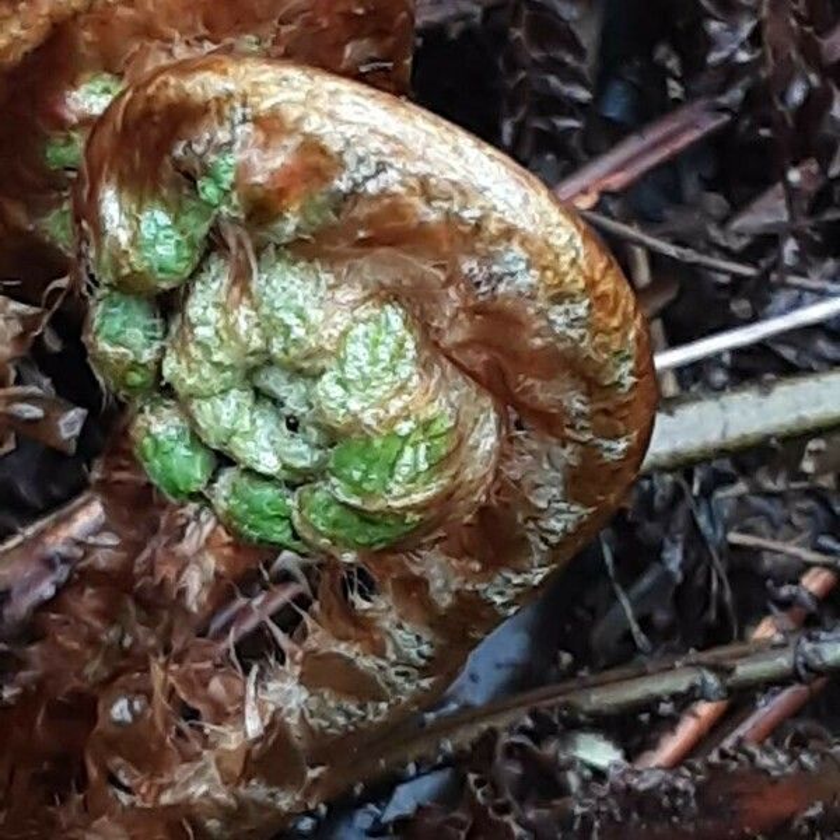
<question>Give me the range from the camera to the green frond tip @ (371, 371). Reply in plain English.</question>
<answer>24.0 cm or so.</answer>
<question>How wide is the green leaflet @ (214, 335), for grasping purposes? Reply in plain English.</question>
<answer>I'd say 0.7 cm.</answer>
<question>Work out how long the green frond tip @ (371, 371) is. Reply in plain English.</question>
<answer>Looks like 1.1 cm.</answer>
